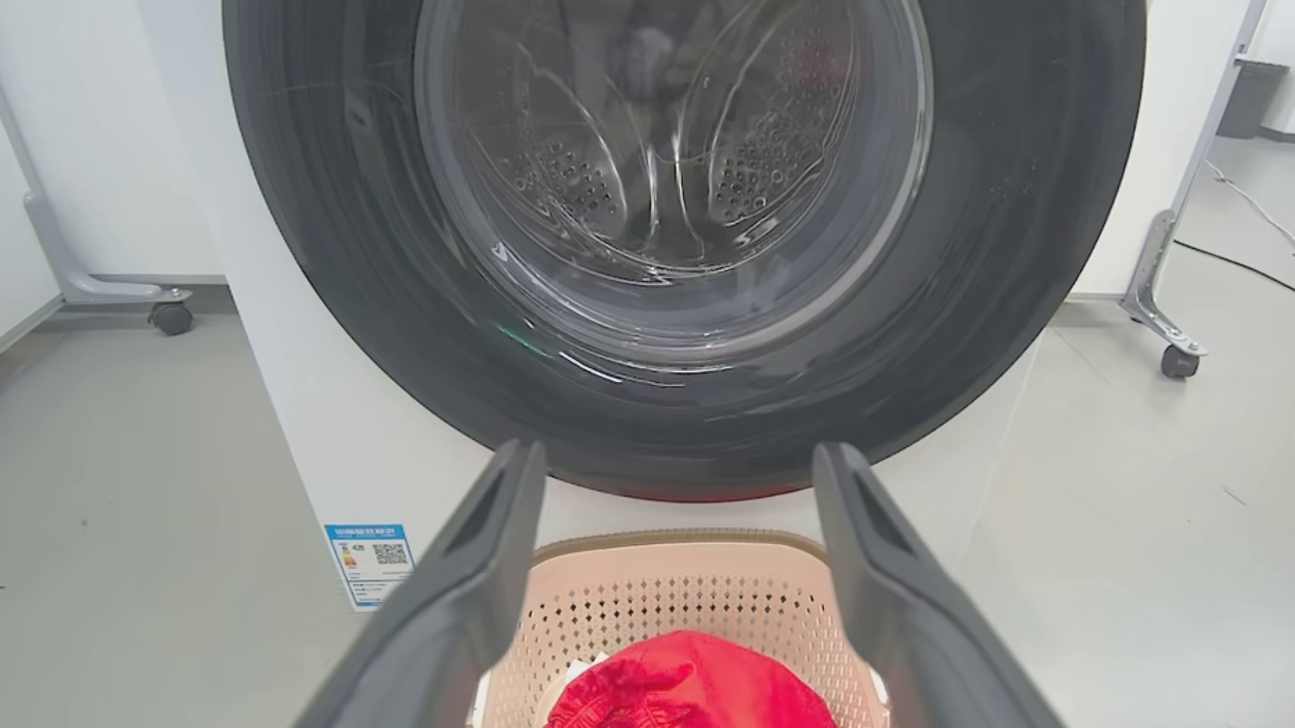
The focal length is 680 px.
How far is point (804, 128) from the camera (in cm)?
42.4
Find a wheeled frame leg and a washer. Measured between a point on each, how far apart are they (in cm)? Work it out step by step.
Wheeled frame leg: pixel (1180, 360), depth ~ 105.1 cm
Washer: pixel (657, 132), depth ~ 43.4 cm
Difference across the image ~ 79.7 cm
Depth difference = 105.1 - 43.4 = 61.7 cm
Total distance = sqrt(difference across the image**2 + depth difference**2) = sqrt(79.7**2 + 61.7**2) = 100.8 cm
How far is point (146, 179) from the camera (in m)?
0.943
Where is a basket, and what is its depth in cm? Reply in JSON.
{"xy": [619, 588], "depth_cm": 55.0}
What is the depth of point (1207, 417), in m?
0.976
